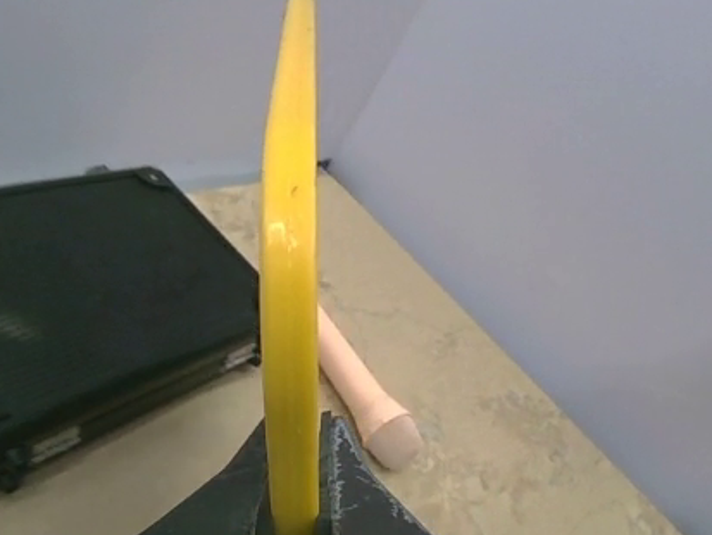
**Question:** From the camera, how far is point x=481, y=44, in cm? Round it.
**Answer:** roughly 83 centimeters

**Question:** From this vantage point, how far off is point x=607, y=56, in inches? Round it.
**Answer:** roughly 29 inches

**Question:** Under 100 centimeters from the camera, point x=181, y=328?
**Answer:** yes

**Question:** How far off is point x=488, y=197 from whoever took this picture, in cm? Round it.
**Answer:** roughly 86 centimeters

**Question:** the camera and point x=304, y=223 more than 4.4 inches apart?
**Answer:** no

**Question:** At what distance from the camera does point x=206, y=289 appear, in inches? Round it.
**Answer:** roughly 22 inches

